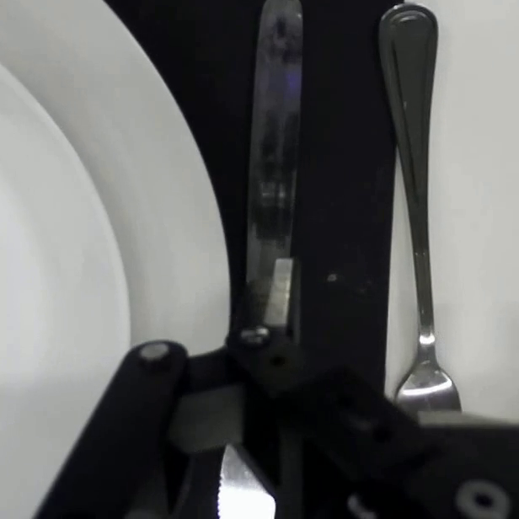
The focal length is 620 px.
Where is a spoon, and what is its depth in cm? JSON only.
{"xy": [417, 189], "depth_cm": 20.5}
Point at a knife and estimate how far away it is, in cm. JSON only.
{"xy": [276, 131], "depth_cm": 19.3}
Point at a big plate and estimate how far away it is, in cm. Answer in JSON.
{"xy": [171, 207], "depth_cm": 17.4}
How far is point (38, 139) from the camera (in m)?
0.164
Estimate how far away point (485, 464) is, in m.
0.082
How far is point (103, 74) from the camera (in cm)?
16.2
